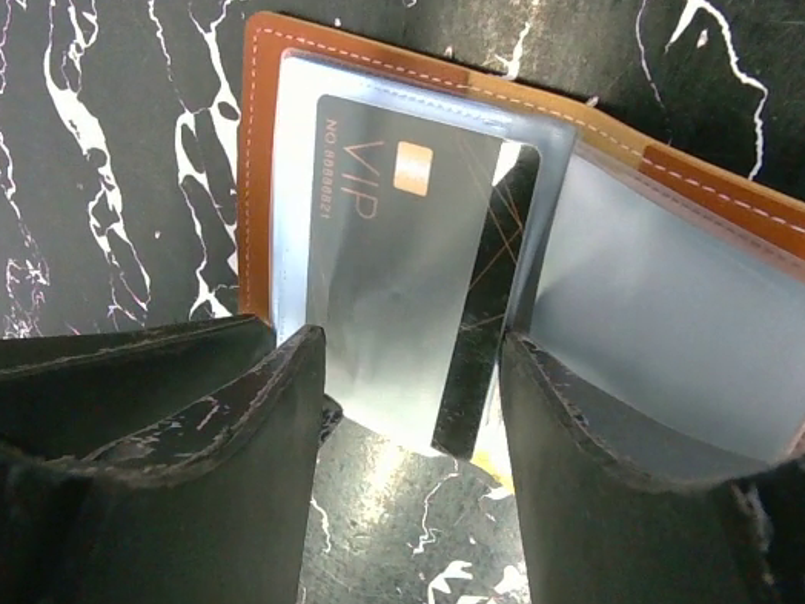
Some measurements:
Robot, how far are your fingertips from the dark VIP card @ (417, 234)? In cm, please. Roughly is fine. 3 centimetres
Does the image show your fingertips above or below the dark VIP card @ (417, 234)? below
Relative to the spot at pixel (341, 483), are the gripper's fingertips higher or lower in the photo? higher
